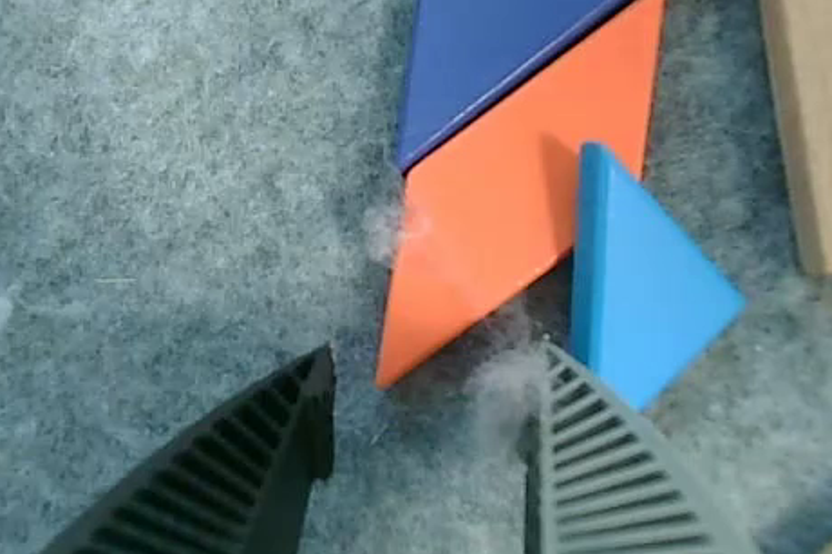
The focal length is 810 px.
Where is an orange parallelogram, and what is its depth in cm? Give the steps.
Position in the image: (489, 201)
Opposite edges: (473, 124), (567, 250)
Apparent size = sqrt((567 - 473)^2 + (250 - 124)^2) = 157 px
True size: about 2.4 cm
Depth = focal length * true size / apparent size = 810 * 2.4 / 157 = 12.4 cm
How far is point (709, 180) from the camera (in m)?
0.129
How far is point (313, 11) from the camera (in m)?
0.143
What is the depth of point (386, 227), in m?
0.138
